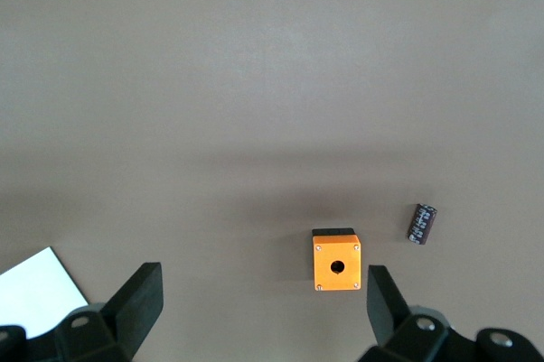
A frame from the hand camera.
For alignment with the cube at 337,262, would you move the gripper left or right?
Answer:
right
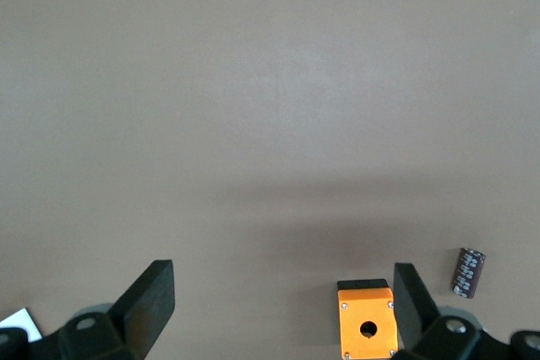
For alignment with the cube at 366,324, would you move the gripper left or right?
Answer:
right
